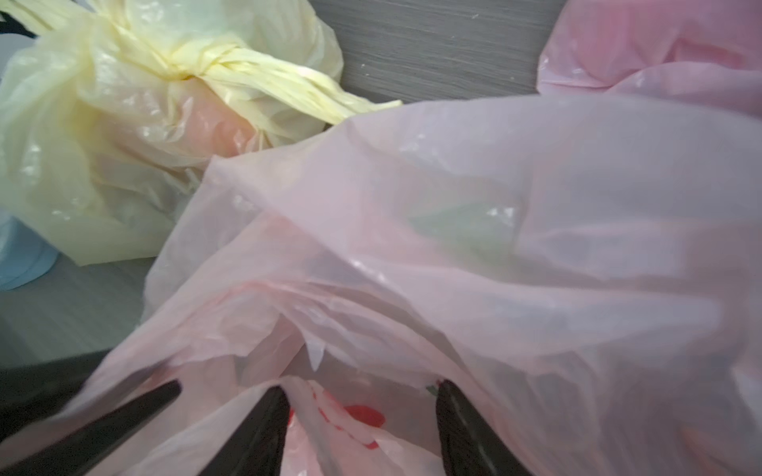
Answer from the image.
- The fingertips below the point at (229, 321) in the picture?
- yes
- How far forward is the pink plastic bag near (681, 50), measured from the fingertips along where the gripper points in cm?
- 10.5 centimetres
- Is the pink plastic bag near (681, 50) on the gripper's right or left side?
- right
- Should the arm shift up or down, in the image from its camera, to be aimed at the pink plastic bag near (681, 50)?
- up
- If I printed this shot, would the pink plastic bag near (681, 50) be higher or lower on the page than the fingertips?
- higher
